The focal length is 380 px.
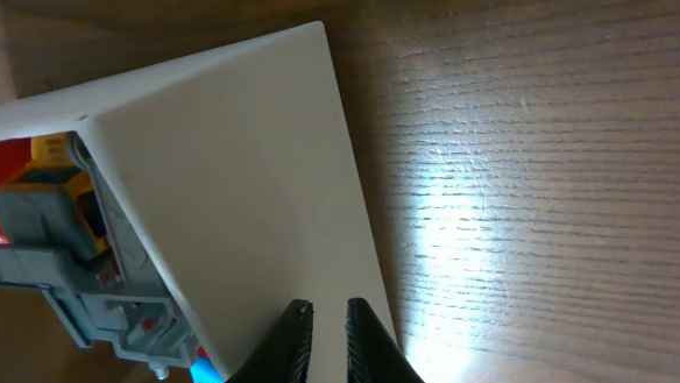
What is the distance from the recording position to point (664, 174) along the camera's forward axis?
12.9 cm

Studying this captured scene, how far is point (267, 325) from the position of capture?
0.096 meters

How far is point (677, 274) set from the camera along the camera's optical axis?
0.145 m

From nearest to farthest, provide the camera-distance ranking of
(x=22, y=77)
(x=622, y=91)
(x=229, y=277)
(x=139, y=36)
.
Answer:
(x=229, y=277) → (x=622, y=91) → (x=139, y=36) → (x=22, y=77)

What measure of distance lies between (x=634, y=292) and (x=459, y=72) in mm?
114

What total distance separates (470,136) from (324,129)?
5.5 centimetres

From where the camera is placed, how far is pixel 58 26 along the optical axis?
0.548 feet

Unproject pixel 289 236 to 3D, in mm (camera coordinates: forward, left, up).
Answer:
(106, 14, -13)

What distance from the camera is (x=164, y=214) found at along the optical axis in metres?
0.068

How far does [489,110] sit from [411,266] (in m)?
0.080

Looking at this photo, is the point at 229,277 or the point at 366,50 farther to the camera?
the point at 366,50

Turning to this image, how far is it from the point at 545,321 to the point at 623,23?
125mm

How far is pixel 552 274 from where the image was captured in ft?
0.526

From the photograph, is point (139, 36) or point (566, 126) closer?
point (566, 126)

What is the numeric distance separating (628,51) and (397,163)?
0.081 meters

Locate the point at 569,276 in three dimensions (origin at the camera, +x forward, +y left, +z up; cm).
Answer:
(15.8, -9.5, -3.5)

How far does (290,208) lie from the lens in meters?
0.106

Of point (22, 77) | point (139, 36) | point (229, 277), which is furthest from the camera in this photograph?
point (22, 77)

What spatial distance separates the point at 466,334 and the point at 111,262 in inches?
6.41

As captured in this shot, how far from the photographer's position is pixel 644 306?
6.12 inches

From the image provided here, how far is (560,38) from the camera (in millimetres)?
118

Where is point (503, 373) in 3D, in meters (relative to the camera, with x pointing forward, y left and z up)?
(0.197, -0.084, -0.094)

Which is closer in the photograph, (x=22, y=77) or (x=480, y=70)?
(x=480, y=70)
